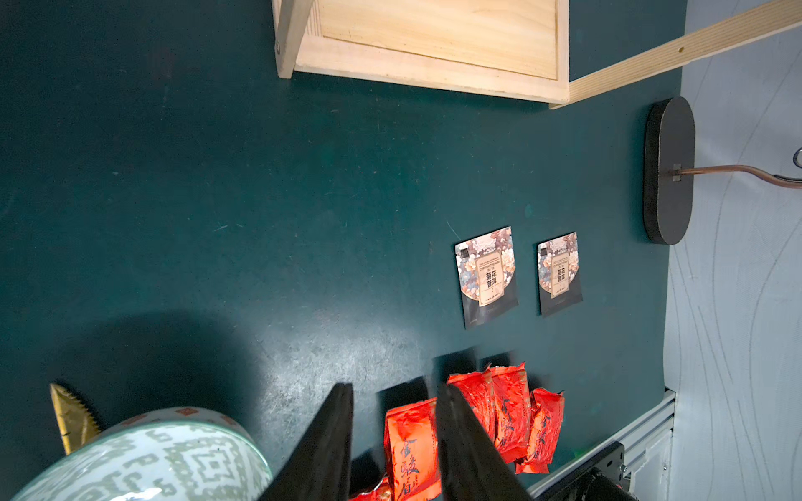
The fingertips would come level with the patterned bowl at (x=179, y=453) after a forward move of 1.6 inches.
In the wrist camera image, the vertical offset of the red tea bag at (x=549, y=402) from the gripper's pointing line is 8.6 inches down.
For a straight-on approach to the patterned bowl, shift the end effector 5.4 inches left and 4.1 inches down.
